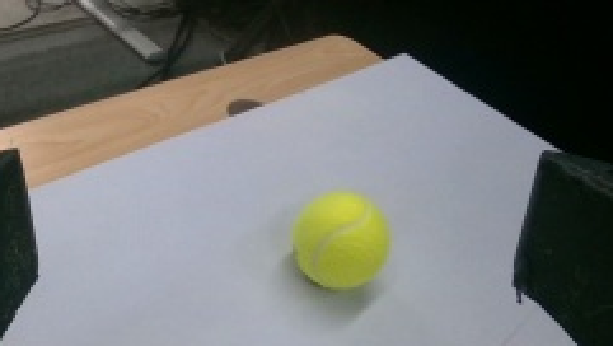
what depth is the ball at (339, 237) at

14 inches

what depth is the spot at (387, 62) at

28 inches

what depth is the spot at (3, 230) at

3 inches

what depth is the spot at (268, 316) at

14 inches

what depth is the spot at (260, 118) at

21 inches

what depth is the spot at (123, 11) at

81 inches

